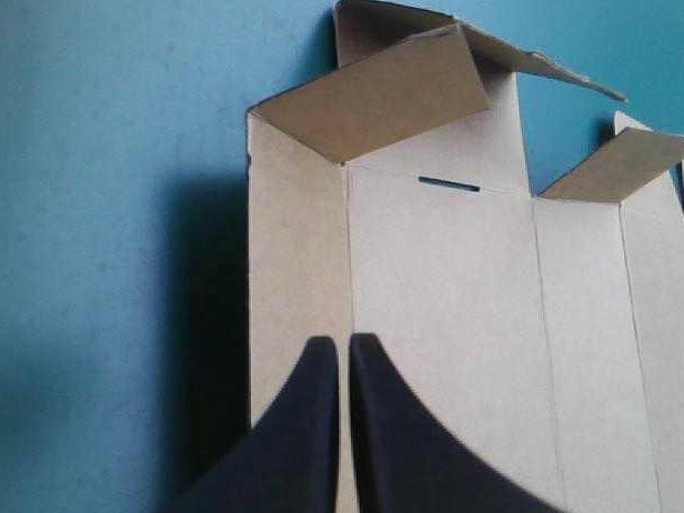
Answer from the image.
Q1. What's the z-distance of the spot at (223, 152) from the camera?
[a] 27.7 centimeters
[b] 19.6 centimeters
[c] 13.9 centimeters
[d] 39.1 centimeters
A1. a

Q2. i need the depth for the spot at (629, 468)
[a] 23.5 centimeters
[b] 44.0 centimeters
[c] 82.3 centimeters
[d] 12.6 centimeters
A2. b

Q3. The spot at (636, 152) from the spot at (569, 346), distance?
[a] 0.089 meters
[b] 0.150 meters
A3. b

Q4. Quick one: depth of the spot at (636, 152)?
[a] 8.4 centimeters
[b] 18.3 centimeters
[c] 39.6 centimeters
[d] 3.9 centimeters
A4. c

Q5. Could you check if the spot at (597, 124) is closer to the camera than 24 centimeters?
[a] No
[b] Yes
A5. a

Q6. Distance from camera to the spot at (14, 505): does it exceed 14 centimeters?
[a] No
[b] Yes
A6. b

